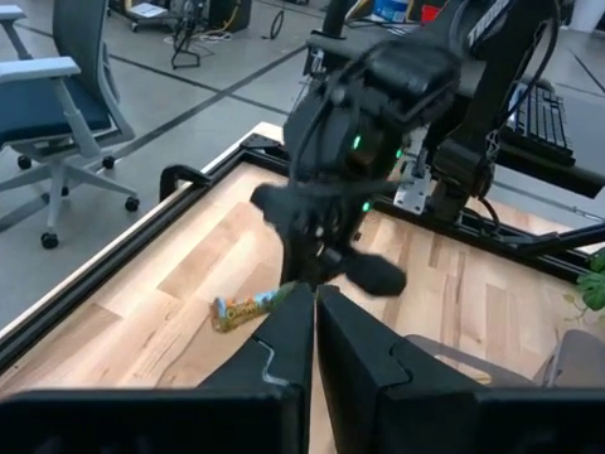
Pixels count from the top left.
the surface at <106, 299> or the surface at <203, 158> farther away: the surface at <203, 158>
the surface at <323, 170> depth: 0.336 metres
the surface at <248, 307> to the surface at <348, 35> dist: 0.810 metres
